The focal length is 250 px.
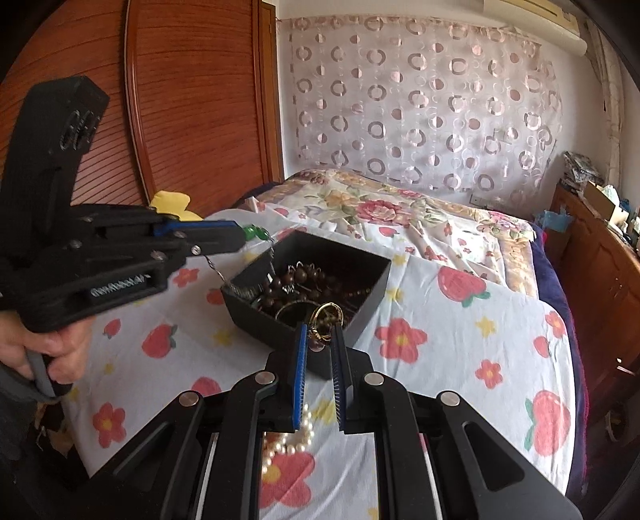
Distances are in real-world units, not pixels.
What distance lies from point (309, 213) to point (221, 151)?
0.507 m

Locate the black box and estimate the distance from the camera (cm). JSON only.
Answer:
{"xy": [256, 316], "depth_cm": 21.1}

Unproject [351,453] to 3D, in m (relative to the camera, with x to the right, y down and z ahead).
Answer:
(0.025, 0.145, 0.155)

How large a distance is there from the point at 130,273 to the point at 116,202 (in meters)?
0.866

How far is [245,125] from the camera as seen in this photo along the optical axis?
1043mm

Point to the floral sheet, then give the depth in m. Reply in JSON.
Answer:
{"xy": [460, 360], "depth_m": 0.213}

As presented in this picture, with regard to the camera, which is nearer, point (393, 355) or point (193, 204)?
point (393, 355)

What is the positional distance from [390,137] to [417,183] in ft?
1.433

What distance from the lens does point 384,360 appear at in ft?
0.732

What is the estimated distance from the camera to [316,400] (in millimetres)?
194

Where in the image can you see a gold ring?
(325, 320)

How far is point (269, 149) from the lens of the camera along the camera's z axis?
4.114 ft

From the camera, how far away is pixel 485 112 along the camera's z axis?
3.991 ft

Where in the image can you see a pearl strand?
(296, 440)

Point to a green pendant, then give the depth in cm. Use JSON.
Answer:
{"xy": [252, 231], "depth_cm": 16.7}

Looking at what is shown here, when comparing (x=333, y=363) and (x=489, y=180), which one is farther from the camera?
(x=489, y=180)

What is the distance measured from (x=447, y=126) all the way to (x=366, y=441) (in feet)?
6.573

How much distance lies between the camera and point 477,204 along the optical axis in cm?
167.3

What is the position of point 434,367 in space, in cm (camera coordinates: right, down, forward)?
(11.4, 9.6, 21.2)

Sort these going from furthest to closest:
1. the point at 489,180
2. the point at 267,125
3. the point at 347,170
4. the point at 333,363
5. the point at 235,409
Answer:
the point at 347,170 → the point at 489,180 → the point at 267,125 → the point at 333,363 → the point at 235,409

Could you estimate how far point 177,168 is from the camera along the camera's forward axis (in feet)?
2.606

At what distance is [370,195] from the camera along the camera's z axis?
1205mm
